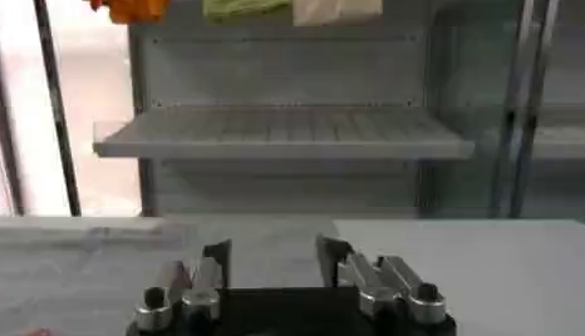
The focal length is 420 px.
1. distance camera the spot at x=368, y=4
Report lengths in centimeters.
about 87.7cm
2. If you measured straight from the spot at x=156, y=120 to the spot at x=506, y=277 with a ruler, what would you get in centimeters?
about 100.3cm
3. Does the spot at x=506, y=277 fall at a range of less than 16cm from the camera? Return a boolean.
false
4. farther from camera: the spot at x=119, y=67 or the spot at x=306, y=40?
the spot at x=119, y=67
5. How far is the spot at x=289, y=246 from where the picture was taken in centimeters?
about 41.2cm
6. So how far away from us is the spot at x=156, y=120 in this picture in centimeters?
about 116.0cm
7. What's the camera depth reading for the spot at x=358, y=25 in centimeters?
about 124.0cm
